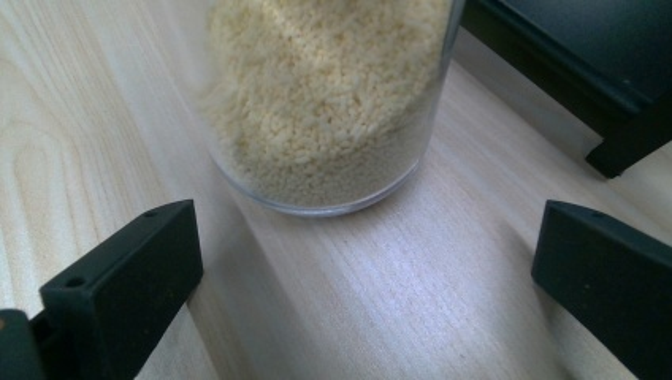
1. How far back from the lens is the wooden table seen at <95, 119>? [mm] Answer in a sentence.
The wooden table seen at <95, 119> is at a depth of 156 mm.
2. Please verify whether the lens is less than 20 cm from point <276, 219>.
yes
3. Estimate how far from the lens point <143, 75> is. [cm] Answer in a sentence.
Looking through the camera, point <143, 75> is about 16.7 cm away.
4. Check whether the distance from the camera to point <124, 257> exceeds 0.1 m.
no
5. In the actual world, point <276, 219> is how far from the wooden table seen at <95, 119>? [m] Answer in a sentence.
From point <276, 219> to the wooden table seen at <95, 119> it is 0.100 m.
